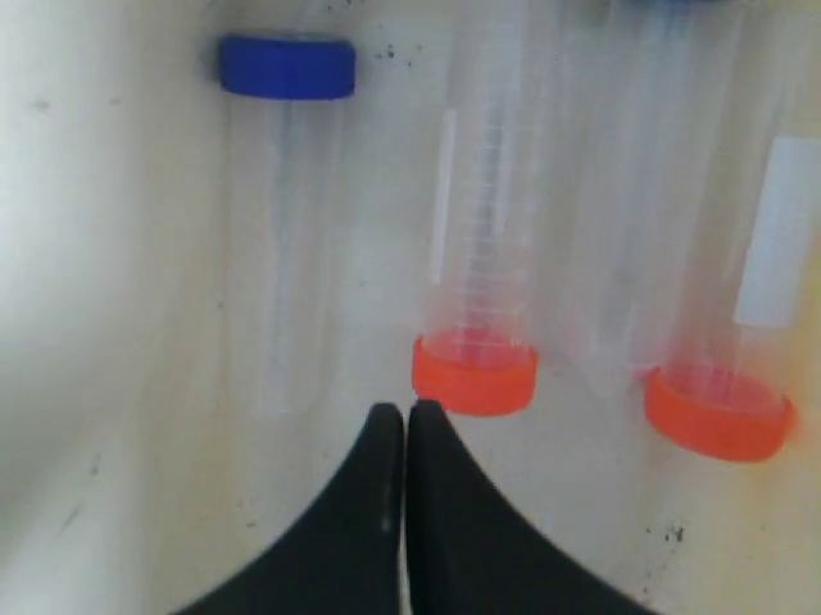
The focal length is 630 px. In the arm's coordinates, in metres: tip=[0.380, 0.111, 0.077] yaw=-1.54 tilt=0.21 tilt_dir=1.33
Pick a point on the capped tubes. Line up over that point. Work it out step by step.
Capped tubes: pixel (480, 256)
Spot straight below the gripper: (451, 324)
Error right in the picture ≈ 0.007 m
Error up in the picture ≈ 0.018 m
Picture right, in the arm's axes = (cos(yaw), sin(yaw)) = (cos(-1.54), sin(-1.54)) = (0.031, -1.000)
Picture up, in the arm's axes = (-sin(yaw), cos(yaw)) = (1.000, 0.031)
Move = error right × picture right + error up × picture up = 0.007 × (0.031, -1.000) + 0.018 × (1.000, 0.031) = (0.018, -0.006) m
New position = tip + move = (0.380, 0.111) + (0.018, -0.006) = (0.398, 0.105) m
Distance to move = √(0.018² + (-0.006)²) = 0.019 m
Lined up before moving (within 0.02 m)? 0.019 < 0.02, so yes
